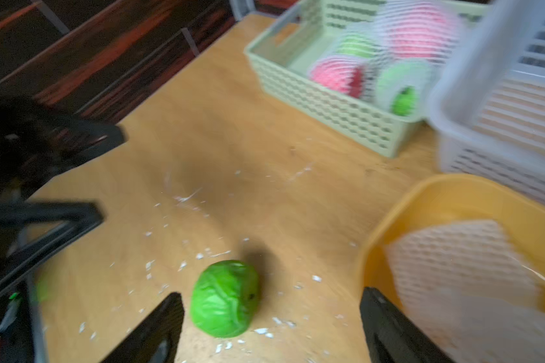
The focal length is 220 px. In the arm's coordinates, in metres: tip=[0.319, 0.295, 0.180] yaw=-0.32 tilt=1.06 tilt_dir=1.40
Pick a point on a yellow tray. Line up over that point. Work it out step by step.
Yellow tray: at (449, 197)
Where the gripper would land: (309, 318)
Error right in the image: about 0.154 m
Error up in the image: about 0.096 m
Image right, in the arm's axes = (cos(yaw), sin(yaw)) = (cos(-0.32), sin(-0.32)) = (0.949, -0.315)
Image up, in the arm's axes = (-sin(yaw), cos(yaw)) = (0.315, 0.949)
Move = error right * image right + error up * image up = 0.154 * (0.949, -0.315) + 0.096 * (0.315, 0.949) = (0.176, 0.043) m
Target = tip + move = (0.319, 0.295) + (0.176, 0.043) = (0.495, 0.338) m
Length of the move = sqrt(0.176^2 + 0.043^2) = 0.181 m
Already lined up (within 0.02 m)? 0.181 >= 0.02, so no
